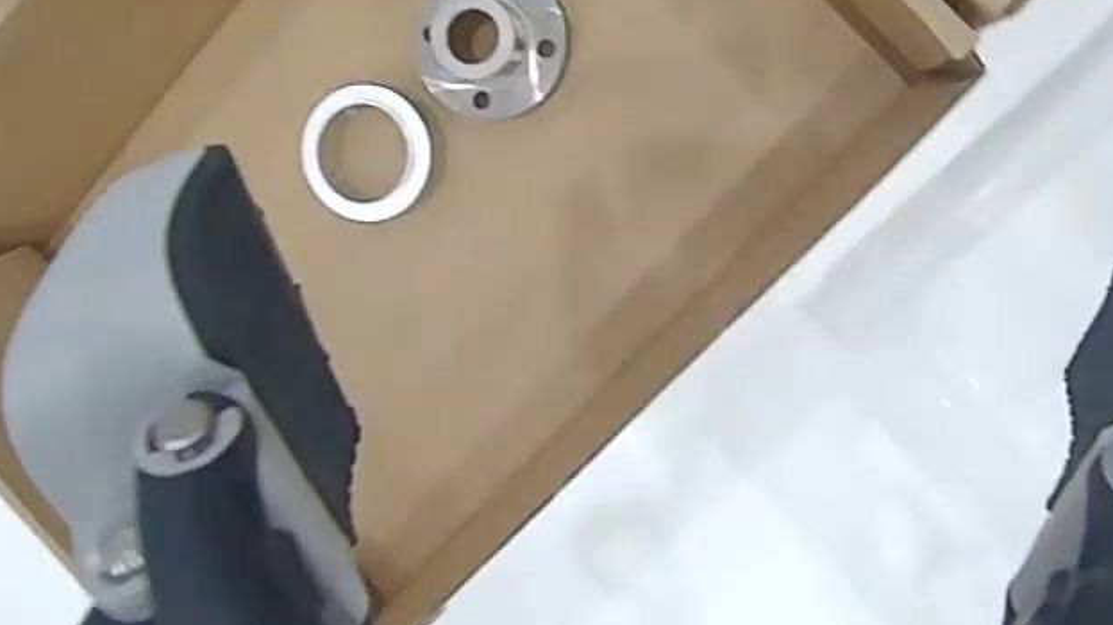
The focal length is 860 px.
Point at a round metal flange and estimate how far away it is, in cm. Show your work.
Location: (488, 50)
Edge pixels: (418, 39), (567, 39)
Apparent span = 567 - 418 = 149 px
Actual span: about 5.0 cm
Depth = focal length * actual span / apparent span = 860 * 5.0 / 149 = 28.9 cm
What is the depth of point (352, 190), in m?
0.32
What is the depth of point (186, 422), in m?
0.07
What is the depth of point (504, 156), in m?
0.31
